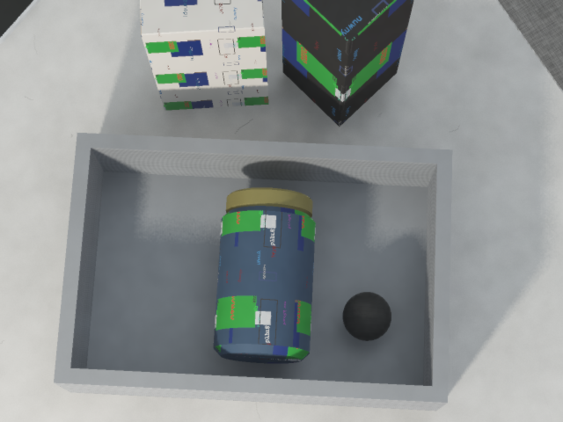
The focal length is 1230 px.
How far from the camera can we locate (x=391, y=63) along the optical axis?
1.032m

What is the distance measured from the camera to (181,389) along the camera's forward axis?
3.077 feet

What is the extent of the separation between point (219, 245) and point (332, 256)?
9.6 cm

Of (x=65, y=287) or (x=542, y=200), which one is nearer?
(x=65, y=287)

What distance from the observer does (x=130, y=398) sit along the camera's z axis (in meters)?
1.011

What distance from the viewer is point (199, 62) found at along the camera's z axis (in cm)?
96.3

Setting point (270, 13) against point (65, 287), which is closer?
point (65, 287)

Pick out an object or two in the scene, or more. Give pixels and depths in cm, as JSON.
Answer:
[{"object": "jar", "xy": [265, 277], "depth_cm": 95.4}, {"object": "box", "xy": [206, 52], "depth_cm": 94.2}]

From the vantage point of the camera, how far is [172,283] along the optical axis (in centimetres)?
103.1

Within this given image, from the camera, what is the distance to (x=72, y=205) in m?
0.973

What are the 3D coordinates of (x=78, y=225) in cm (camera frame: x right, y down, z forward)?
(-15.9, 1.1, 96.9)

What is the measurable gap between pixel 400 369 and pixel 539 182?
0.201m

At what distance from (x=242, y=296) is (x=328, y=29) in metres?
0.217

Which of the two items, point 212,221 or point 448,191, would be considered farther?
point 212,221

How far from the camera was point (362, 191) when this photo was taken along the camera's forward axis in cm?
104.8

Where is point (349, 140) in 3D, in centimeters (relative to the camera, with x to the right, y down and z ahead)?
(5.9, -6.1, 106.2)

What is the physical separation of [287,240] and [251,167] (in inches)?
3.35

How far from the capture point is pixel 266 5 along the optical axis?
1.093 metres
